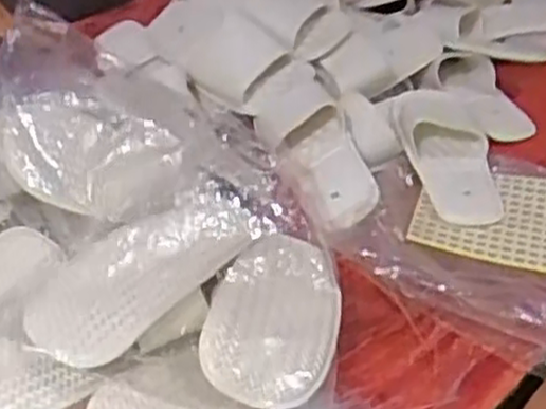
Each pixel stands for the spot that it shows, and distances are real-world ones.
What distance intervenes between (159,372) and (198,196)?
0.611 feet

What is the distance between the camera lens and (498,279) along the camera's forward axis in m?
0.84

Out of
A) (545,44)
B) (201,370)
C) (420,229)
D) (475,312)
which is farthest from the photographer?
(545,44)

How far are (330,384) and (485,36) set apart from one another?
664mm

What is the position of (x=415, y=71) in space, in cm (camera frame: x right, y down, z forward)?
(19.0, -17.8, 110.5)

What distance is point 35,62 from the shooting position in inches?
42.26

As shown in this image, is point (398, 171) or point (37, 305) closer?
point (37, 305)

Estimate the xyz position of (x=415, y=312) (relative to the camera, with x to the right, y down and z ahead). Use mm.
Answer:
(139, 105, 812)

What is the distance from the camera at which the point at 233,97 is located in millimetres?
1121

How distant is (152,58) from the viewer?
1072mm

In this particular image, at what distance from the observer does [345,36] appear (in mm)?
1079

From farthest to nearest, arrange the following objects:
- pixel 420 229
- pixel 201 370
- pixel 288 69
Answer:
1. pixel 288 69
2. pixel 420 229
3. pixel 201 370

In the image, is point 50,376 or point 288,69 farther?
point 288,69

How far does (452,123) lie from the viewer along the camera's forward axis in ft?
3.46

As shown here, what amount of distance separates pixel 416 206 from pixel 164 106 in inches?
12.38

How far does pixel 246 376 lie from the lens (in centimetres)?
66.3

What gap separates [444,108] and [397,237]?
0.28 meters

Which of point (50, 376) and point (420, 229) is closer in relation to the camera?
point (50, 376)

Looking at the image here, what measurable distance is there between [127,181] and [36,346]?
207 mm

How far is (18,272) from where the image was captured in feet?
2.45

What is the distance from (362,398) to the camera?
28.38 inches

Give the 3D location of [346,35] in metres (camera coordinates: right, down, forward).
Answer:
(0.096, -0.220, 1.075)

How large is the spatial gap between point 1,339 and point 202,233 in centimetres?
19.4
